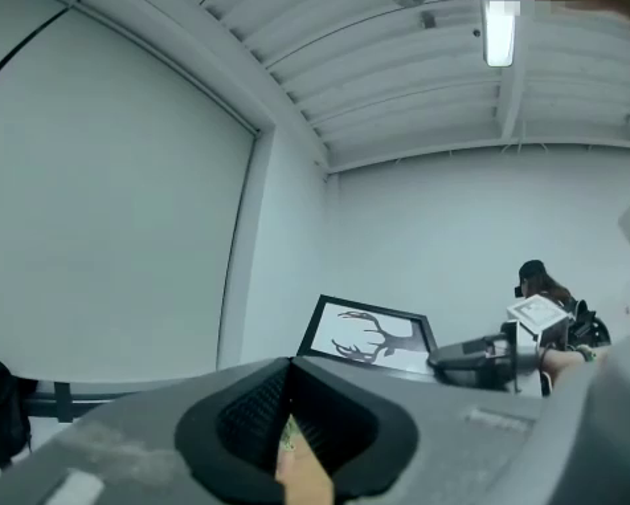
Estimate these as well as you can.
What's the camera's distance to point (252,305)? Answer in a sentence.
The camera is separated from point (252,305) by 113.2 centimetres.
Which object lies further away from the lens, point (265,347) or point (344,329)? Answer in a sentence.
Comparing how far point (265,347) and point (344,329) are from the camera, the farther is point (265,347).
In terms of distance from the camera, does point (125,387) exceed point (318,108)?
No
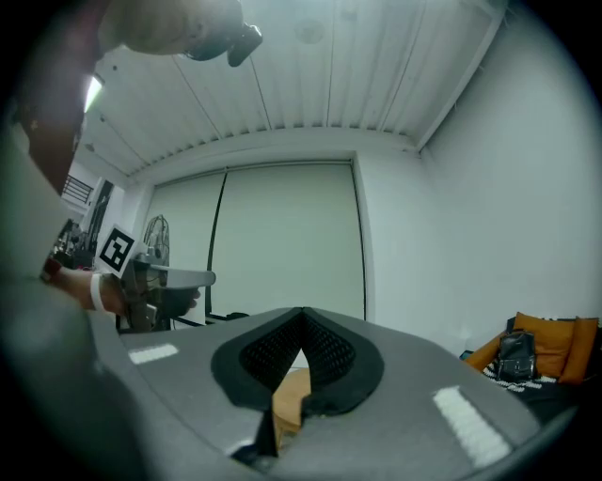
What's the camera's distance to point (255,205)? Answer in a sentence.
The camera is separated from point (255,205) by 156.6 centimetres.
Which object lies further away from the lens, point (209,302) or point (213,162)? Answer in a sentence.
Comparing how far point (209,302) and point (213,162) are from the camera, the farther is point (213,162).
